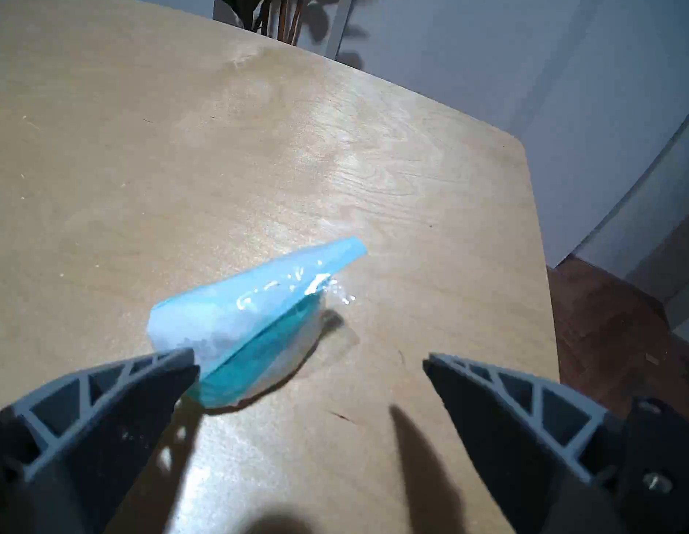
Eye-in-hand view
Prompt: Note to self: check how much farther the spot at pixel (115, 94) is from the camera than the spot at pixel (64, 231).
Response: About 9.0 centimetres further away.

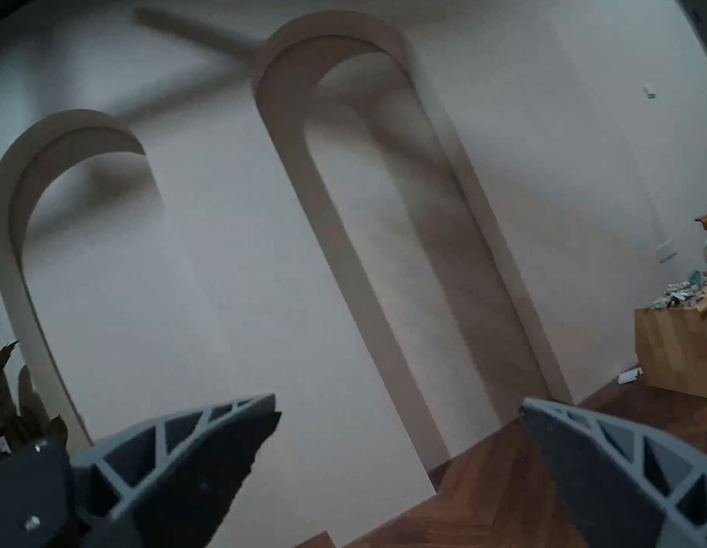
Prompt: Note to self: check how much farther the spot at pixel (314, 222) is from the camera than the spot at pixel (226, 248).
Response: About 25.4 centimetres further away.

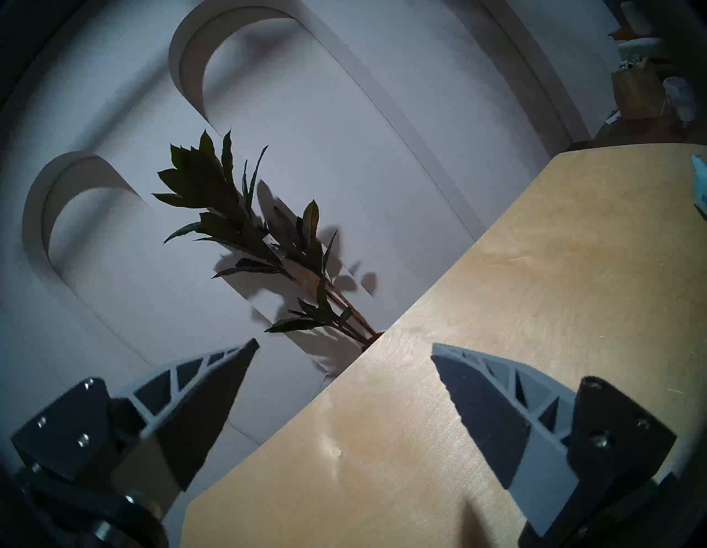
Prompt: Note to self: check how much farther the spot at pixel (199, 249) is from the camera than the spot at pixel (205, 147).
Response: About 36.0 centimetres further away.

